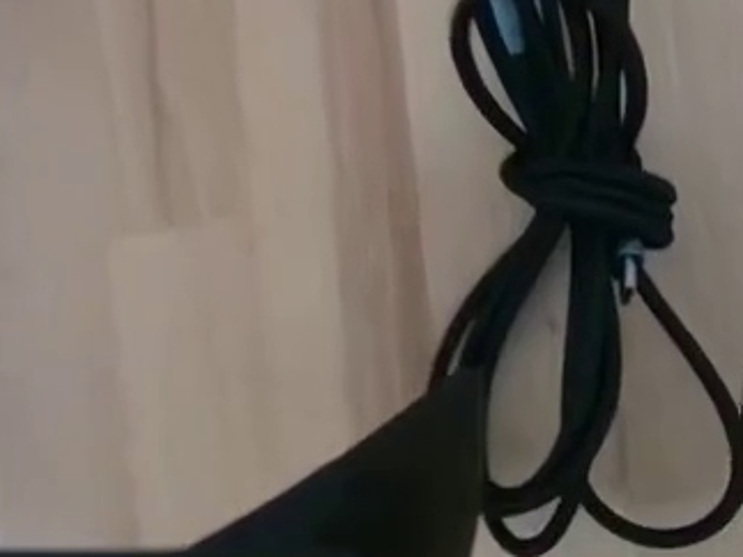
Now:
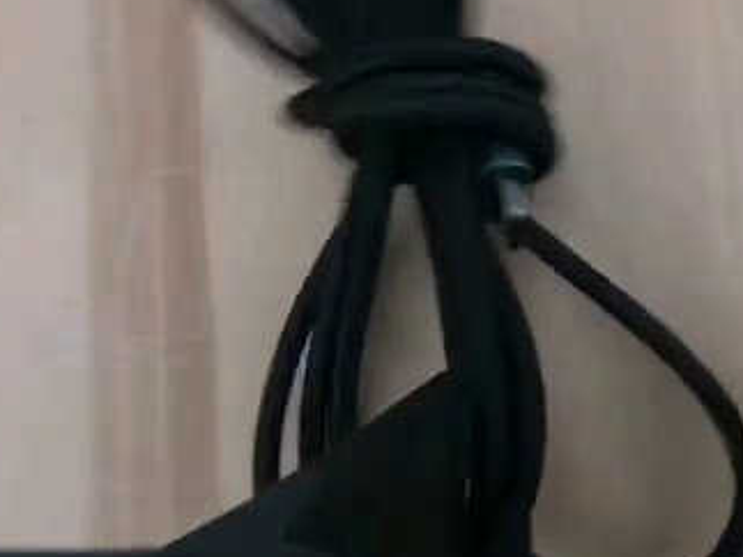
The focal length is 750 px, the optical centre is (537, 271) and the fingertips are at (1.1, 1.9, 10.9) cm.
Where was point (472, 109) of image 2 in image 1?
[621, 218]
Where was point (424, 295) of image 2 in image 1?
[563, 308]
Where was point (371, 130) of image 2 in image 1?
[550, 212]
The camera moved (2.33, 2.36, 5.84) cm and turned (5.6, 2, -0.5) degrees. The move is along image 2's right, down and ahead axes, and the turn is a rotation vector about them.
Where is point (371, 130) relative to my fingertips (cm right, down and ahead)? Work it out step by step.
Match in image 1: (550, 212)
Lens distortion: small
With the camera's turn undone = (550, 212) rotated by (-5.6, -2, 0.5) degrees = (524, 285)
Disparity in y = 285 - 130 = 155 px
Pixels from centre = 285 - 271 = 14 px
Depth = (focal length * move down - pixels from centre * move ahead) / disparity = (750 * 2.36 - 14 * 5.84) / 155 = (1770 - 81.76) / 155 = 1688.24 / 155 = 10.9 cm
Right of the camera = (x - centre x) * depth / focal length = (371 - 537) * 10.9 / 750 = -2.4 cm
Down from the camera = (y - centre y) * depth / focal length = (130 - 271) * 10.9 / 750 = -2.0 cm
From the fingertips = (right, down, depth) - fingertips = (-2.4, -2.0, 10.9) - (1.1, 1.9, 10.9) = (-3.5, -3.9, 0.0) cm
Between the fingers? no
